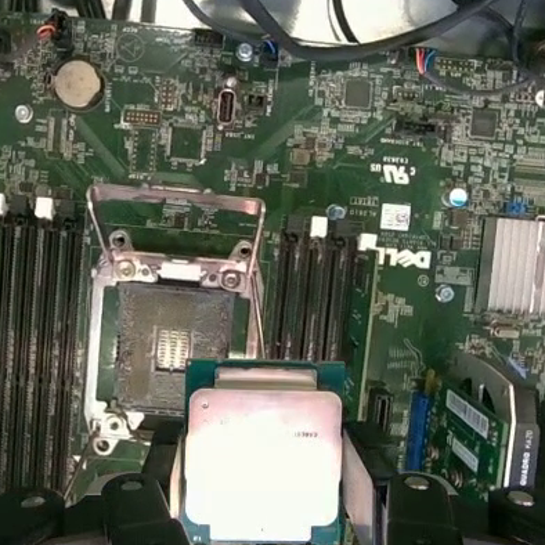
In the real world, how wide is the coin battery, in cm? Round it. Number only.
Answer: 2
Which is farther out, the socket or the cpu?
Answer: socket
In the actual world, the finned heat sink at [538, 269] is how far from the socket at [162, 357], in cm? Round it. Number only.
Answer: 17
